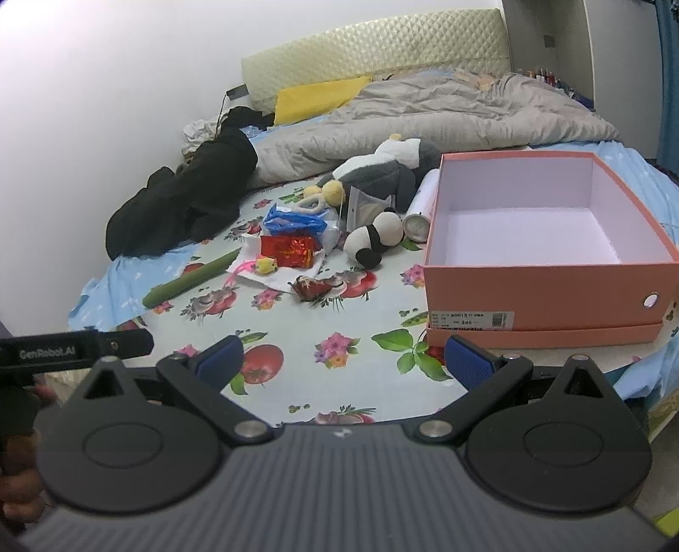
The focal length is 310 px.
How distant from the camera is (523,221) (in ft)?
1.65

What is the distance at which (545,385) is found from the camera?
0.07 meters

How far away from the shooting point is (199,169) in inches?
30.45

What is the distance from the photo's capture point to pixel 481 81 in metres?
1.15

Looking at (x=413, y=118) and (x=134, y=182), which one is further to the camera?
(x=134, y=182)

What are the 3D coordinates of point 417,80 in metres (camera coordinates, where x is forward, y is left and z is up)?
(1.141, -0.306, 0.765)

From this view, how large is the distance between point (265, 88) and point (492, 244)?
6.628 feet

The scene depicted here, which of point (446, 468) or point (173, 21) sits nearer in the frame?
point (446, 468)

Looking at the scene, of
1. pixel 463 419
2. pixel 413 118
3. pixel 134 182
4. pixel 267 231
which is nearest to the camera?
pixel 463 419

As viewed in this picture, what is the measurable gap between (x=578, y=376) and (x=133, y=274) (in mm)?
940

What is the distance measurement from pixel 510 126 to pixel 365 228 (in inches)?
23.11

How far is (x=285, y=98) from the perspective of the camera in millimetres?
1823

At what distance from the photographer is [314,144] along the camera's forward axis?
872 mm

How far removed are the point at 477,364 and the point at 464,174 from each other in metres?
0.51

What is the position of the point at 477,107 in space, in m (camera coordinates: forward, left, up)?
(0.904, -0.445, 0.521)

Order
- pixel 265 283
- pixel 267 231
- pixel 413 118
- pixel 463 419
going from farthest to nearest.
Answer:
pixel 413 118, pixel 267 231, pixel 265 283, pixel 463 419

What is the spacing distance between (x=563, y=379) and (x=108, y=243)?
3.939 feet

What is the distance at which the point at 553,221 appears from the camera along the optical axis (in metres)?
0.48

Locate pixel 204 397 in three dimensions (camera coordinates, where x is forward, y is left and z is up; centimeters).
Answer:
(6.5, 3.3, -3.2)

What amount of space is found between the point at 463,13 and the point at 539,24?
57.2 centimetres

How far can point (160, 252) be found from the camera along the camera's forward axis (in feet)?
2.51

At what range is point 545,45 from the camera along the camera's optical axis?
1.45 meters

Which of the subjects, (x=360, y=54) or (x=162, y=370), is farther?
(x=360, y=54)
